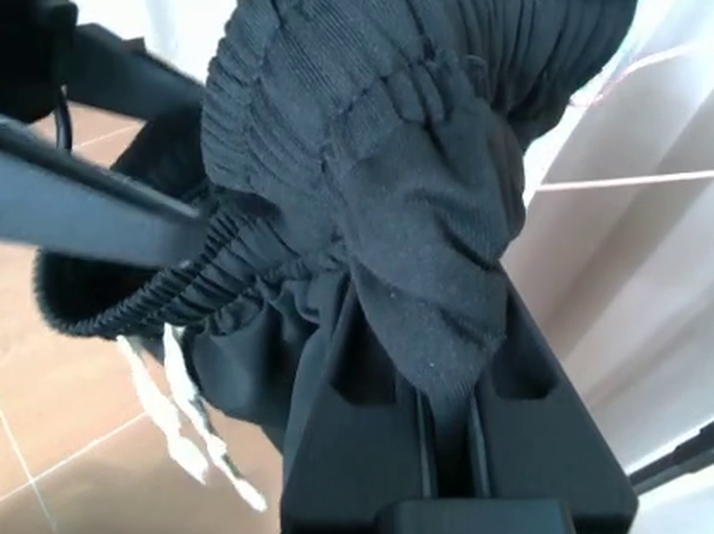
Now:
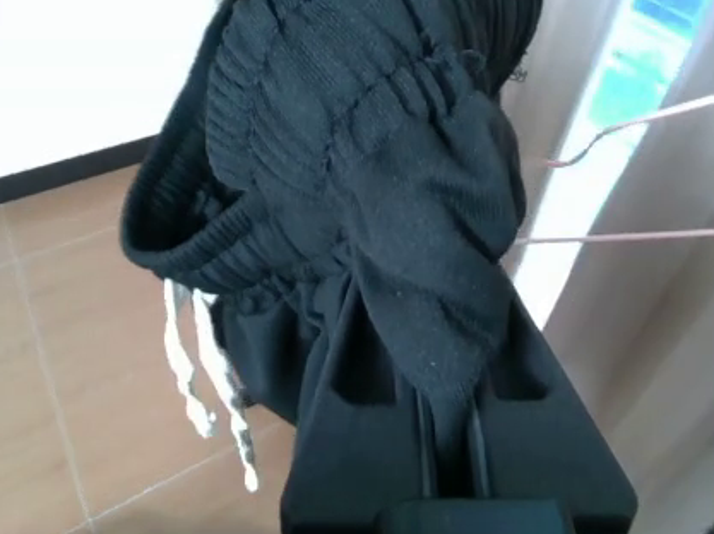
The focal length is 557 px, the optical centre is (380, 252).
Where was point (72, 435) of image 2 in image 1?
[1, 393]
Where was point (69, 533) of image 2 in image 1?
[9, 494]
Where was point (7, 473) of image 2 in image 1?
out of view
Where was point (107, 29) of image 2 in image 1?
out of view
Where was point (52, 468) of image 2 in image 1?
out of view
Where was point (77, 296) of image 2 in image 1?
out of view
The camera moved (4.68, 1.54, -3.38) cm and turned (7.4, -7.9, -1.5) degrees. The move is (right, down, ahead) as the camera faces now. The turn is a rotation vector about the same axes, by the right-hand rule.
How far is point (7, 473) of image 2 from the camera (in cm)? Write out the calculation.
Match in image 1: out of view, so can't triangulate
Estimated depth ≈ 108.7 cm
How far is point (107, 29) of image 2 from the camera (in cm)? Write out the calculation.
Match in image 1: out of view, so can't triangulate
Estimated depth ≈ 145.2 cm
